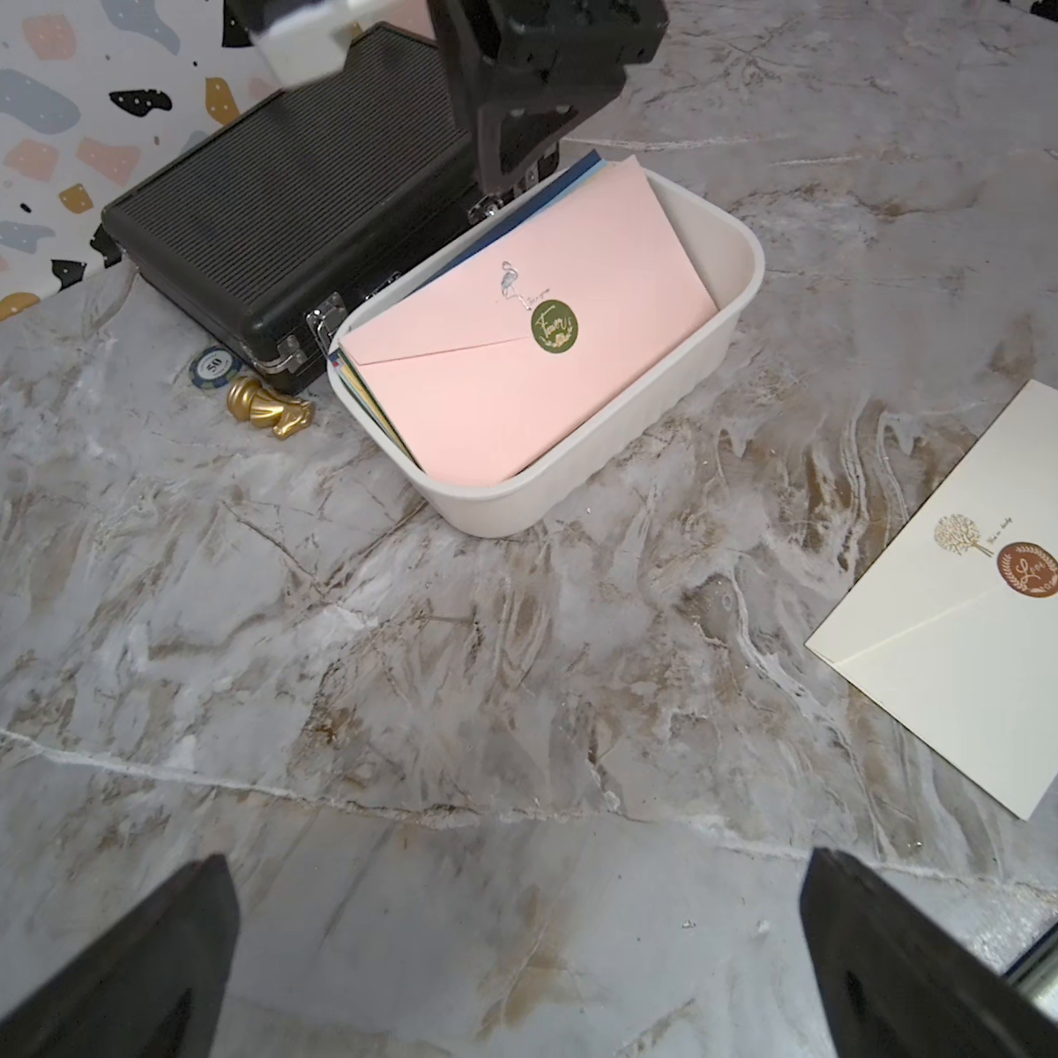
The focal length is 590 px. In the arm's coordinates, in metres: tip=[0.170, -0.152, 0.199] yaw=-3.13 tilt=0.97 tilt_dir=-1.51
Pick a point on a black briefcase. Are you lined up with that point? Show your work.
Black briefcase: at (307, 209)
Spot straight below the gripper: (551, 893)
Gap right in the image ~ -0.154 m
Gap up in the image ~ 0.385 m
Image right, in the arm's axes = (cos(yaw), sin(yaw)) = (cos(-3.13), sin(-3.13)) = (-1.000, -0.012)
Image up, in the arm's axes = (-sin(yaw), cos(yaw)) = (0.012, -1.000)
Move = gap right * image right + gap up * image up = -0.154 * (-1.000, -0.012) + 0.385 * (0.012, -1.000) = (0.159, -0.383) m
Target = tip + move = (0.170, -0.152) + (0.159, -0.383) = (0.329, -0.535) m
Length of the move = sqrt(0.159**2 + (-0.383)**2) = 0.415 m
Lined up (within 0.02 m)? 0.415 >= 0.02, so no
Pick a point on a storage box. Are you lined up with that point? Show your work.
Storage box: at (571, 466)
Spot straight below the gripper: (551, 893)
Gap right in the image ~ 0.018 m
Gap up in the image ~ 0.188 m
Image right, in the arm's axes = (cos(yaw), sin(yaw)) = (cos(-3.13), sin(-3.13)) = (-1.000, -0.012)
Image up, in the arm's axes = (-sin(yaw), cos(yaw)) = (0.012, -1.000)
Move = gap right * image right + gap up * image up = 0.018 * (-1.000, -0.012) + 0.188 * (0.012, -1.000) = (-0.016, -0.188) m
Target = tip + move = (0.170, -0.152) + (-0.016, -0.188) = (0.154, -0.340) m
Length of the move = sqrt((-0.016)**2 + (-0.188)**2) = 0.189 m
Lined up (within 0.02 m)? 0.189 >= 0.02, so no
